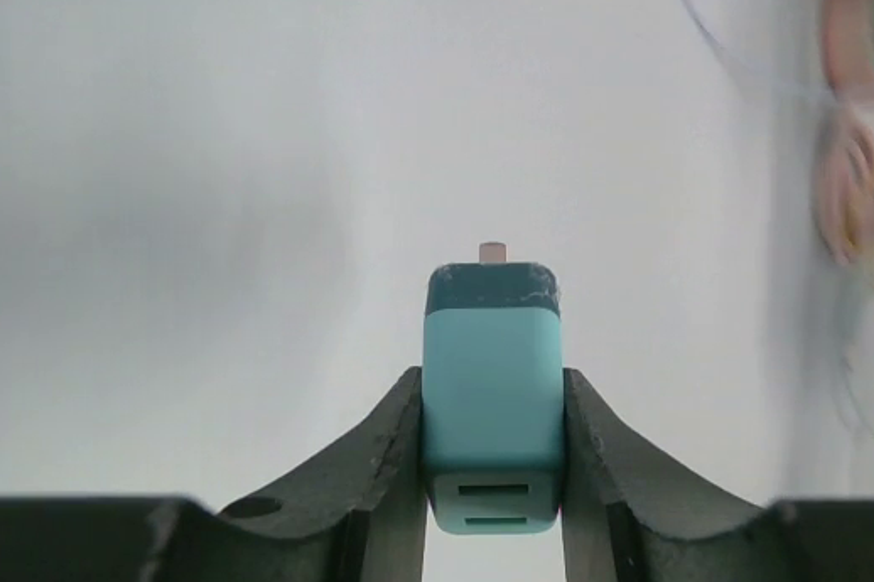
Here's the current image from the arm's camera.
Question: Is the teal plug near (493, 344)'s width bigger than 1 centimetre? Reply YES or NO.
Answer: YES

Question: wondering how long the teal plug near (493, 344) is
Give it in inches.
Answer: about 2 inches

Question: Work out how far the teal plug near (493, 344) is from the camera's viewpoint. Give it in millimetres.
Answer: about 124 millimetres

